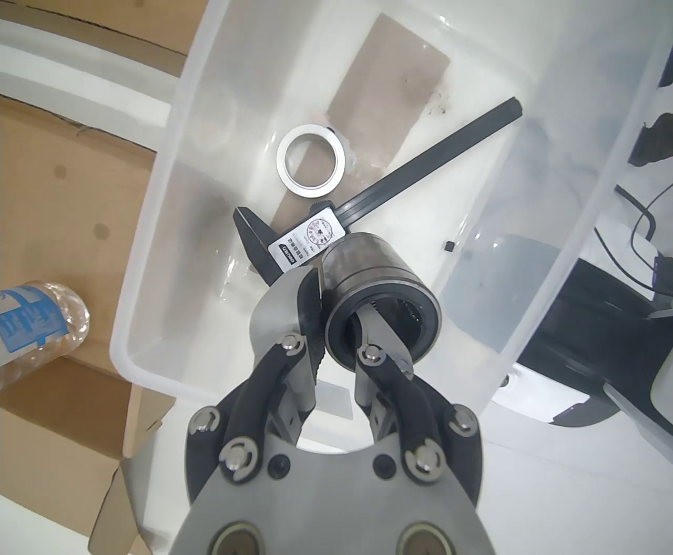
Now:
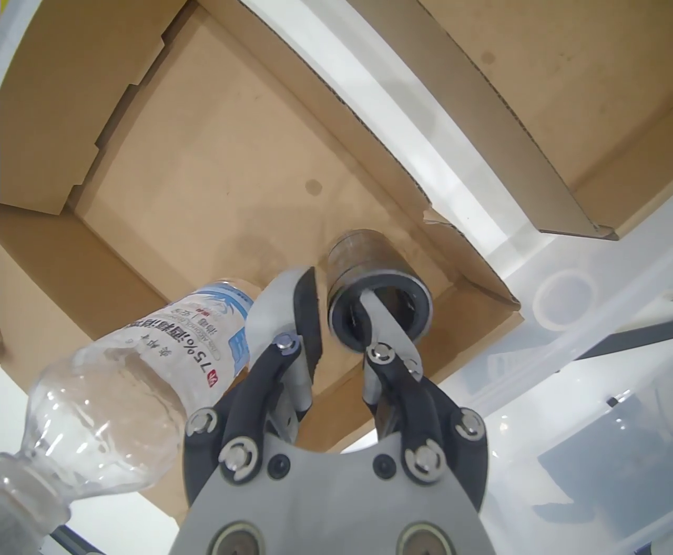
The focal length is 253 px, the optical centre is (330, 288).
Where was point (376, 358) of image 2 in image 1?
on the gripper
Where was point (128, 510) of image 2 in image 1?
out of view
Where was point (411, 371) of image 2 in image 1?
on the gripper
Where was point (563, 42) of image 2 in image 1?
out of view
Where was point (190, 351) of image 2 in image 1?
out of view
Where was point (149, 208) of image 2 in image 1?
out of view
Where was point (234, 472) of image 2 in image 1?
on the gripper
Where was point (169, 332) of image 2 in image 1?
out of view
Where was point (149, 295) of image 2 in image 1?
out of view
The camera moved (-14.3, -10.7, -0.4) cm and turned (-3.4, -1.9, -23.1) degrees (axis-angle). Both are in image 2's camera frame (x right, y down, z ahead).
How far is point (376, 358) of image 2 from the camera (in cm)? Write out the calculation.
Match in image 1: it moves with the camera, so can't triangulate
Depth by eye ≈ 9.1 cm
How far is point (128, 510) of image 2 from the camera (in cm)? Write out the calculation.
Match in image 1: out of view, so can't triangulate
Depth by eye ≈ 34.0 cm
